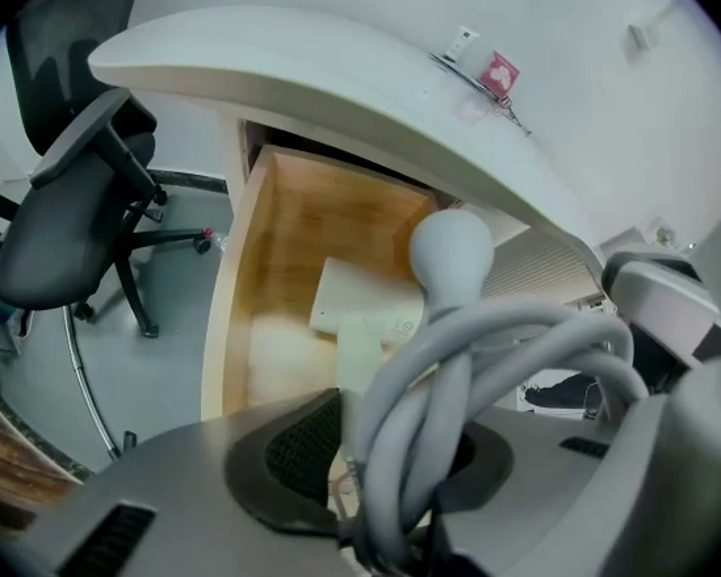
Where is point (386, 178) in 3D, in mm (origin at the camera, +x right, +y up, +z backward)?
(31, 132, -218)

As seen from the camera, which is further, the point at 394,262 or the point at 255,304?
the point at 394,262

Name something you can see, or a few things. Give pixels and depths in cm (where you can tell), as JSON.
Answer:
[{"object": "desk", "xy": [335, 66]}, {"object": "hair dryer", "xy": [449, 255]}, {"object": "open drawer", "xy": [269, 262], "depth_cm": 23.7}]

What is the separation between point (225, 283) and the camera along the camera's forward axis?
0.127m

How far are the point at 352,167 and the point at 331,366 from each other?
231 millimetres

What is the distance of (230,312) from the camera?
124mm

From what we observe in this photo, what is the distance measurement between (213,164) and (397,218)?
2.762 ft

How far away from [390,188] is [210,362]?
0.811ft

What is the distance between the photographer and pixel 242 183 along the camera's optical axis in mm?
189

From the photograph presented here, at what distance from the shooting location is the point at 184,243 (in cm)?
63.6

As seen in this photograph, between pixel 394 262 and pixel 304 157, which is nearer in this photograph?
pixel 304 157

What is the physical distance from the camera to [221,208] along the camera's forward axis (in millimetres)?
727

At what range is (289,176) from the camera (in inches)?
8.14

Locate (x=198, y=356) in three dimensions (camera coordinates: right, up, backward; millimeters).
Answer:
(-560, -233, -554)

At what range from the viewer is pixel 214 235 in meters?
0.673

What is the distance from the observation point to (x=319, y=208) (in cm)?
26.3

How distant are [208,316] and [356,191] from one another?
27.24 inches

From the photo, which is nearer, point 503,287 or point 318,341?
point 318,341
